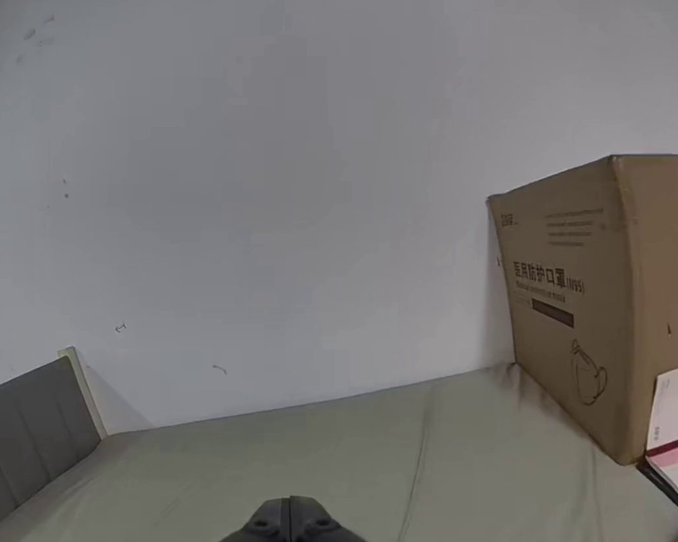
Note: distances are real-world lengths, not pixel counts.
Give an estimate of the distance between the point at column 106, row 427 and the point at column 357, row 295.

109.8cm.

The point at column 244, row 238 is how far from the point at column 178, row 427?

67.3cm.

Order the point at column 384, row 240 and the point at column 521, row 531 by distance to the camera: which is closest?

The point at column 521, row 531.

Distance of the point at column 220, row 340 from the lens?

111.3cm.

What's the depth of the point at column 178, row 427 in this frame?

109.2cm.

